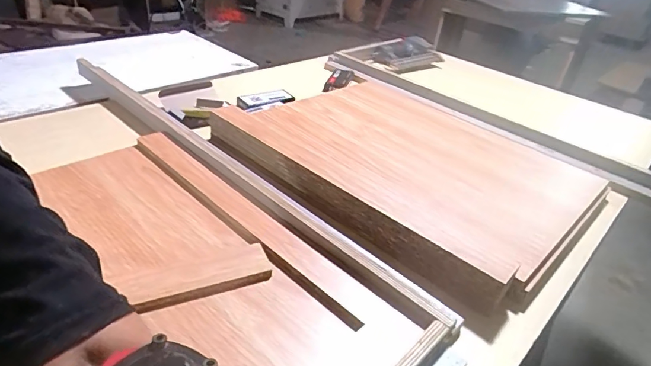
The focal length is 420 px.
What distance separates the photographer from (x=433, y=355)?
44.3 cm

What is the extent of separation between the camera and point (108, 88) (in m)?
0.880

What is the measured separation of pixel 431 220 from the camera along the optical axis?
0.590 metres

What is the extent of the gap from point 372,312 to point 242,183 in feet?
0.939

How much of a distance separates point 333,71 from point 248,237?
70.0 cm

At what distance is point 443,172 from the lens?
0.740 meters

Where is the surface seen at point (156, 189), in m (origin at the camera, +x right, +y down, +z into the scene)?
(-0.258, 0.009, 0.645)

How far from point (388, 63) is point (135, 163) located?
806 mm

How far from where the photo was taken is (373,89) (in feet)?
3.314

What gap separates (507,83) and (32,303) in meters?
1.309

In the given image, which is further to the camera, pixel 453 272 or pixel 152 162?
pixel 152 162

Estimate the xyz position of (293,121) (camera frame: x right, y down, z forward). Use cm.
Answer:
(-6.4, -12.2, 83.6)

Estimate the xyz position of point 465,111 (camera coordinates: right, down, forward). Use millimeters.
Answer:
(325, -166, 983)

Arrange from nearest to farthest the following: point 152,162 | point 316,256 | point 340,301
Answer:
point 340,301, point 316,256, point 152,162

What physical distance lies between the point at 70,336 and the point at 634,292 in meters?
2.044

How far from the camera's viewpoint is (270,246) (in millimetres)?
556

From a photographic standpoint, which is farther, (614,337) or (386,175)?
(614,337)

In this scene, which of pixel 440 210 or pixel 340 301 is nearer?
pixel 340 301

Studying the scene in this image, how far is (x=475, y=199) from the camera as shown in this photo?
0.677 meters

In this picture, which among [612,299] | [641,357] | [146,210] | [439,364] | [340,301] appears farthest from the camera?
[612,299]

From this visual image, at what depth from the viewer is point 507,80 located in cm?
127.6

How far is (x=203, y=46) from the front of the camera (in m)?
1.303

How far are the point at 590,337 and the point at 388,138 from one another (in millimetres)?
1176
